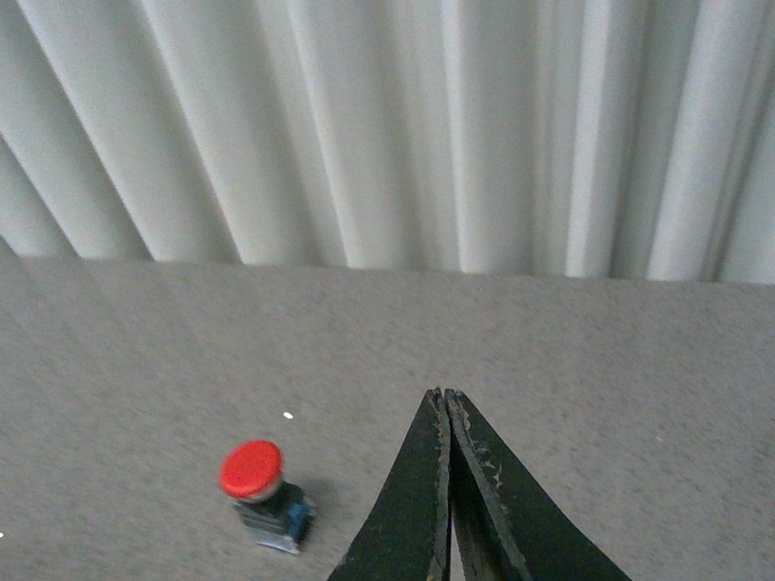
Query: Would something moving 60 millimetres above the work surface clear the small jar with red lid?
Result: no
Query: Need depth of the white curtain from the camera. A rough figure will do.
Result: Depth: 440 millimetres.
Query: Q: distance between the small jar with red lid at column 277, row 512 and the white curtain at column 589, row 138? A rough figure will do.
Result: They're about 403 millimetres apart.
